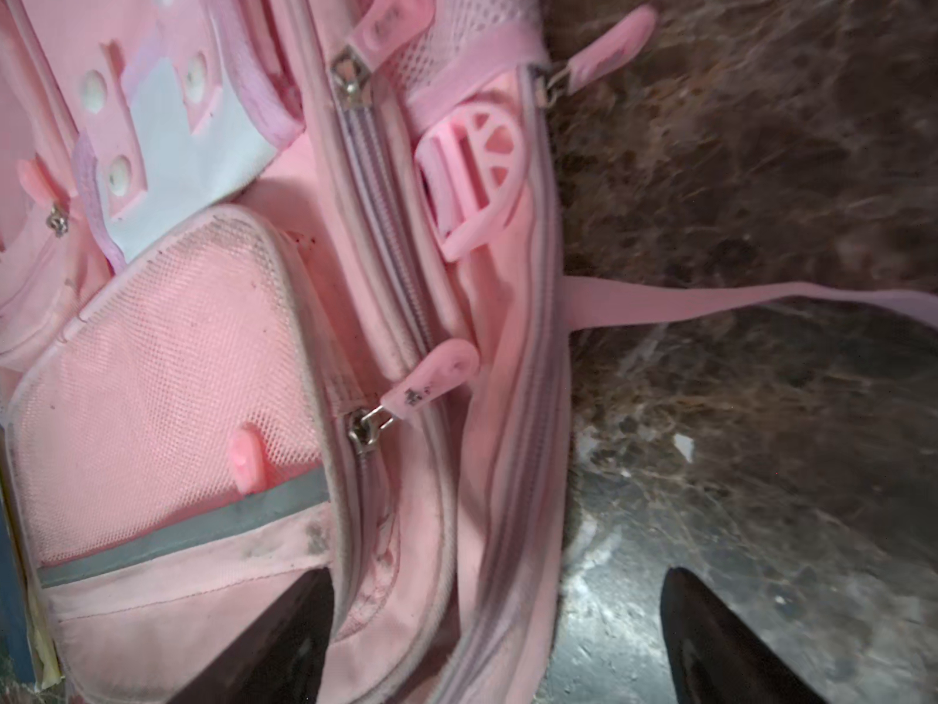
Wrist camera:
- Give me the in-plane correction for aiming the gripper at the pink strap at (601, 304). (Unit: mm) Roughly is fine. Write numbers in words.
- right: thirty-seven millimetres / up: forty-six millimetres
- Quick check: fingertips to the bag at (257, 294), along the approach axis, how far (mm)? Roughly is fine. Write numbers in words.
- fifty-seven millimetres
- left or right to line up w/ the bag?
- left
